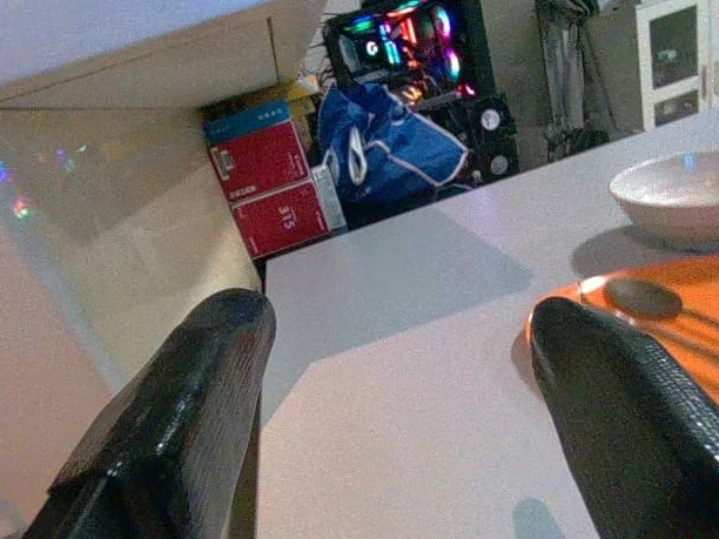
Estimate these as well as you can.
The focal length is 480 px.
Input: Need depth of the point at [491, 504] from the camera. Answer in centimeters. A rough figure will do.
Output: 26cm
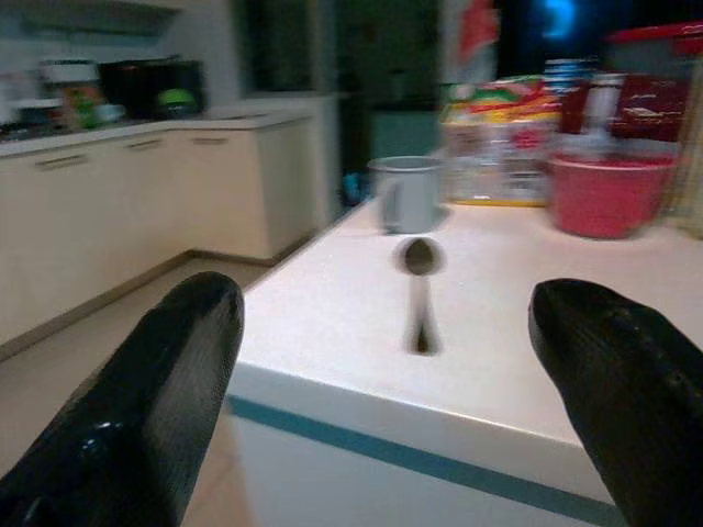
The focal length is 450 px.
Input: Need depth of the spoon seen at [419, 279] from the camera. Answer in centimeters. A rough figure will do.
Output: 41cm
